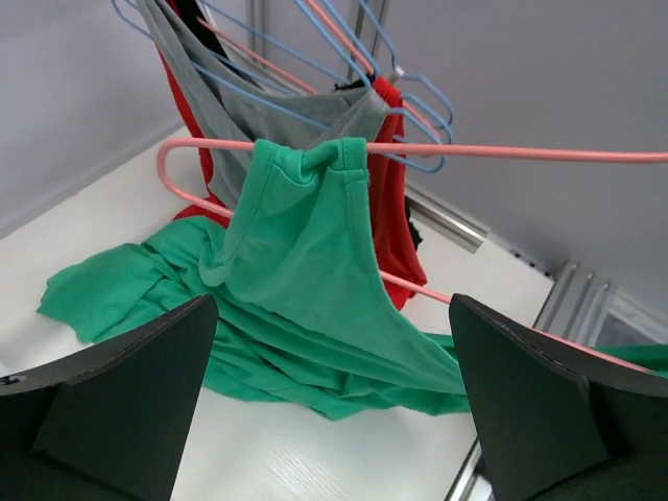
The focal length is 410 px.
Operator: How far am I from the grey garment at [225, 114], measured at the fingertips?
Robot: Estimated at 36.3 cm.
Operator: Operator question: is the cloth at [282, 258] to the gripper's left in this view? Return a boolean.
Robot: true
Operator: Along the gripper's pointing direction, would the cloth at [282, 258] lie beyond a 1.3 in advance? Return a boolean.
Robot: true
